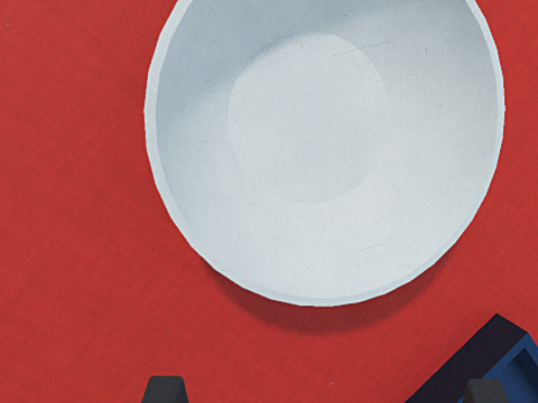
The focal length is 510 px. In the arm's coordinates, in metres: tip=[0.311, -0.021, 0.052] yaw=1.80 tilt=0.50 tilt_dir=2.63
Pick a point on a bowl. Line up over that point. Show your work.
Bowl: pixel (324, 138)
Going straight down, the gripper lands at: (244, 267)
Offset right in the picture ≈ 0.033 m
Offset up in the picture ≈ 0.052 m
Picture right, in the arm's axes = (cos(yaw), sin(yaw)) = (cos(1.80), sin(1.80)) = (-0.227, 0.974)
Picture up, in the arm's axes = (-sin(yaw), cos(yaw)) = (-0.974, -0.227)
Move = offset right × picture right + offset up × picture up = 0.033 × (-0.227, 0.974) + 0.052 × (-0.974, -0.227) = (-0.058, 0.020) m
Target = tip + move = (0.311, -0.021) + (-0.058, 0.020) = (0.253, -0.001) m
Distance to move = √((-0.058)² + 0.020²) = 0.061 m
Already lined up (within 0.02 m)? 0.061 ≥ 0.02, so no
